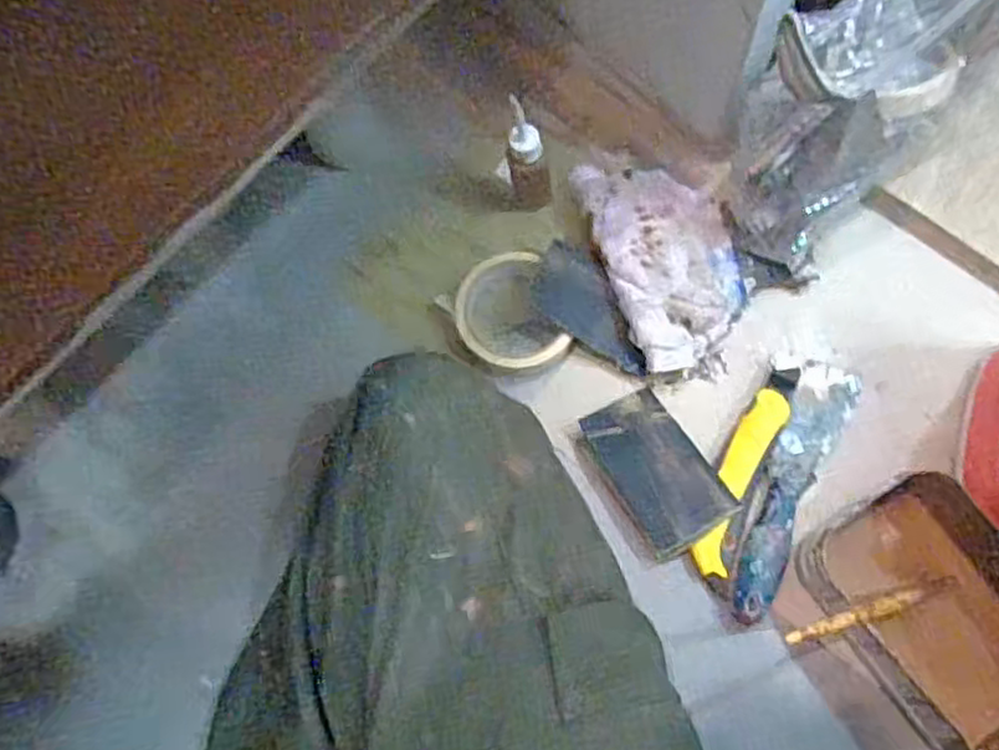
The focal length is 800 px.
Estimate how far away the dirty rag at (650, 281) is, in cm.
63.9
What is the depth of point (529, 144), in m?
0.61
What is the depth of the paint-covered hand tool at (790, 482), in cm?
59.9
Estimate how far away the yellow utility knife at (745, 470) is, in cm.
60.1
